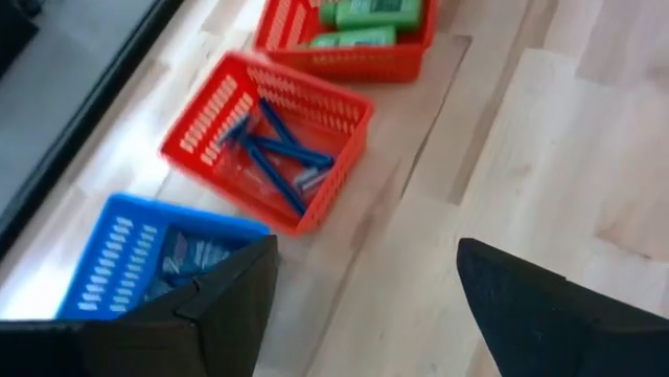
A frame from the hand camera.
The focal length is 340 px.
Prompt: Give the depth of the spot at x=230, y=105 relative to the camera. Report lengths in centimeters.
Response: 31.6 centimeters

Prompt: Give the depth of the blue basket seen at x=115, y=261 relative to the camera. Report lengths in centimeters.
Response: 28.3 centimeters

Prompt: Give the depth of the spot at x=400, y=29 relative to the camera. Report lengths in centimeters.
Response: 30.8 centimeters

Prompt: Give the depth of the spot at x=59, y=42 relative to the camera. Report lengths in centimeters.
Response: 190.3 centimeters

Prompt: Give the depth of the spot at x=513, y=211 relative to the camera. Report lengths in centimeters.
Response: 24.9 centimeters

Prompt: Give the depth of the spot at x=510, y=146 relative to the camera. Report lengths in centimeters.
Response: 26.5 centimeters

